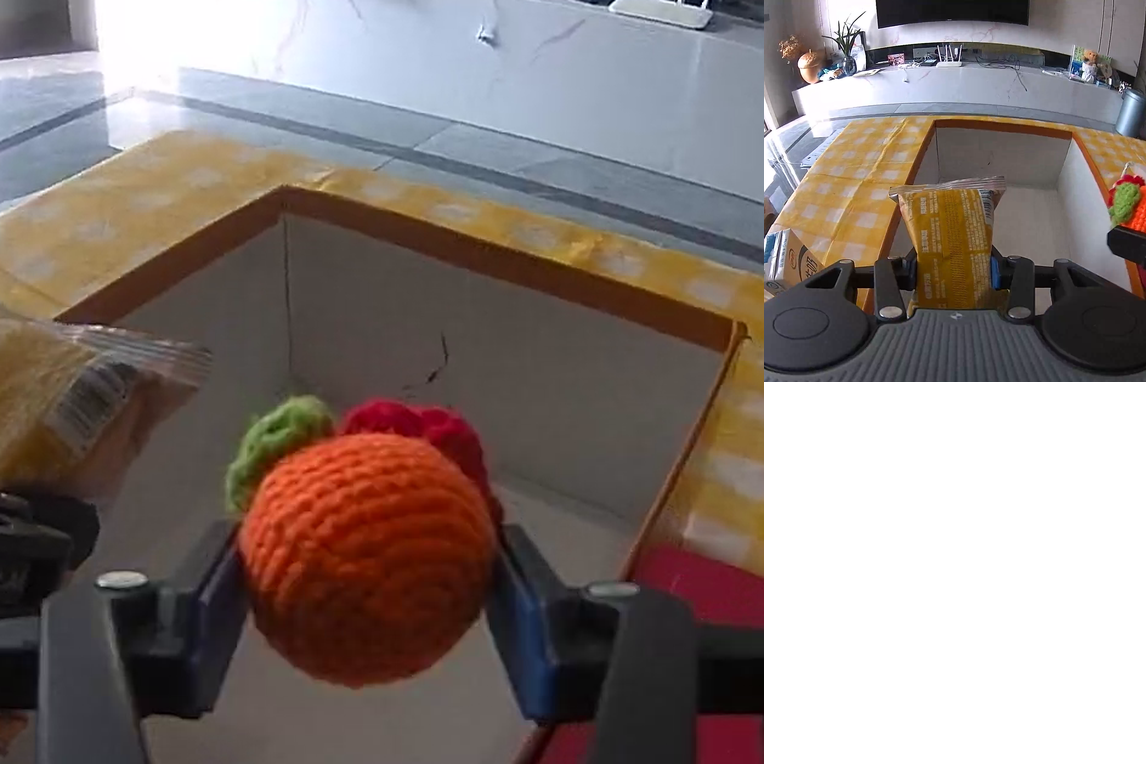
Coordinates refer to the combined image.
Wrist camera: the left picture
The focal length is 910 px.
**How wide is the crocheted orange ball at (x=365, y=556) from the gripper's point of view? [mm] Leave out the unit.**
34

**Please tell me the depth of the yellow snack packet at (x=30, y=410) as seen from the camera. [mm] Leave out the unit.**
210

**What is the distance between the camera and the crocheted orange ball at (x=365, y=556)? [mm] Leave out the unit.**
110

